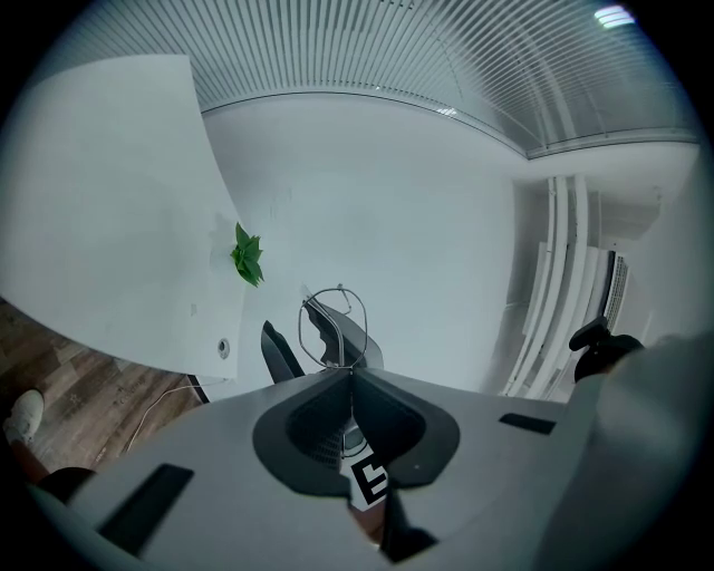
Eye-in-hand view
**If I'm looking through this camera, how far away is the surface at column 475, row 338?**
About 654 mm from the camera.

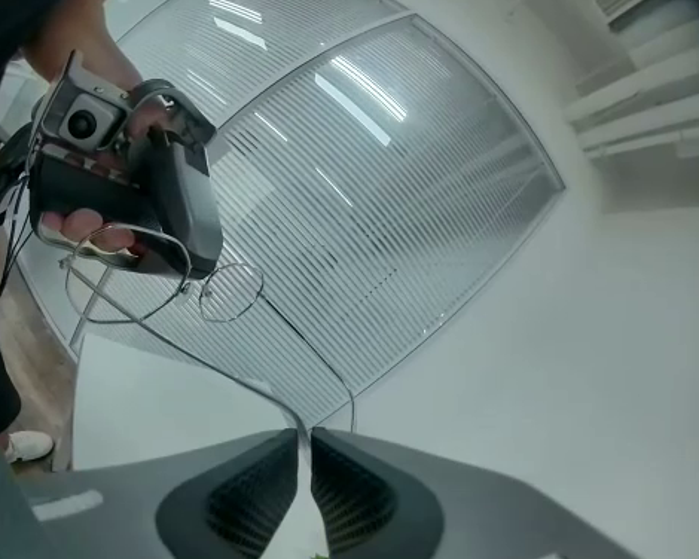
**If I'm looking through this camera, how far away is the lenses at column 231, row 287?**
About 672 mm from the camera.

